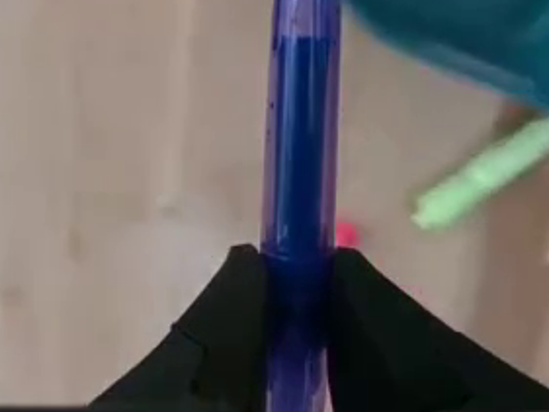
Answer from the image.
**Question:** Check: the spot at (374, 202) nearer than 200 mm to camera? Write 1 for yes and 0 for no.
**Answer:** 0

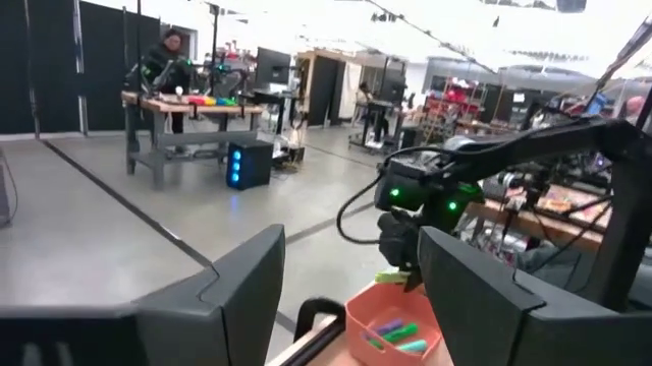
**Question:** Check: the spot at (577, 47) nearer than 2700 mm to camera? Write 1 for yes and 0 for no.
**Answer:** 0

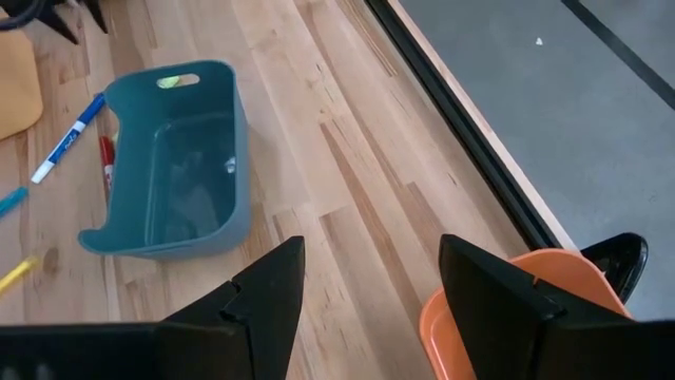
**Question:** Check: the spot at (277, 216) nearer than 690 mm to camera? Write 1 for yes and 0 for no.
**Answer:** 1

